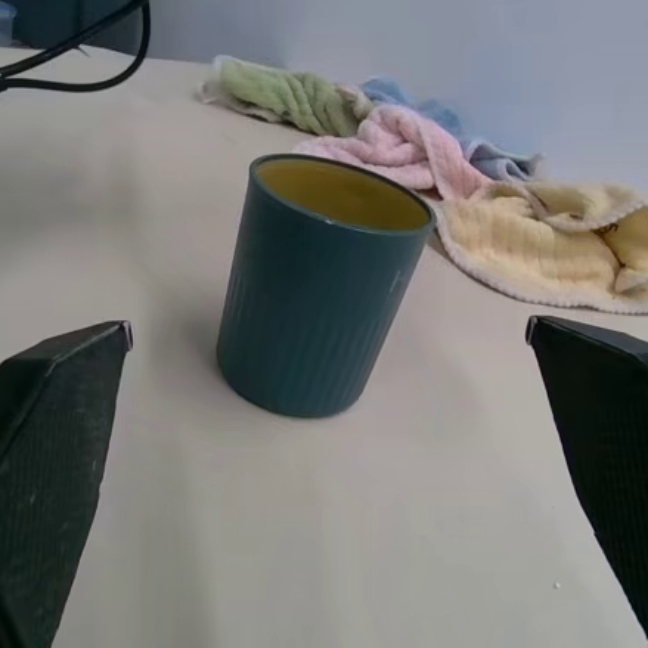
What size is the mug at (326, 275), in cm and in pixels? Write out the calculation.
Physical size ≈ 12.2 cm
Edges: (299, 417), (348, 163)
Apparent size = √((348 - 299)² + (417 - 163)²) = 259 px
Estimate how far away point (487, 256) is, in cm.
49.0
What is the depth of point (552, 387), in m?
0.10
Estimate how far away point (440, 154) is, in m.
0.62
